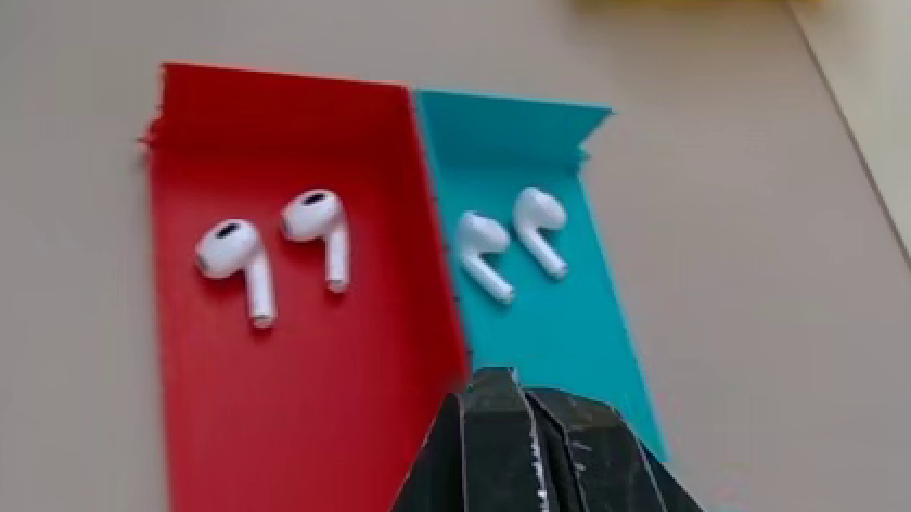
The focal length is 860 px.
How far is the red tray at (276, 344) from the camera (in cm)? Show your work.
Actual span ≈ 8.0 cm
Edge pixels: (162, 353), (461, 332)
Apparent span = √((461 - 162)² + (353 - 332)²) = 300 px
Distance from the camera = focal length × actual span / apparent span = 860 × 8.0 / 300 = 22.9 cm
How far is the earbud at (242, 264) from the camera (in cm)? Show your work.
Actual span ≈ 2.4 cm
Edge pixels: (208, 231), (272, 293)
Apparent span = √((272 - 208)² + (293 - 231)²) = 89 px
Distance from the camera = focal length × actual span / apparent span = 860 × 2.4 / 89 = 23.2 cm
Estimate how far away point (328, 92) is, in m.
0.251
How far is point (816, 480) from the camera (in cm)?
28.4
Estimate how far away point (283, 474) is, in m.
0.221
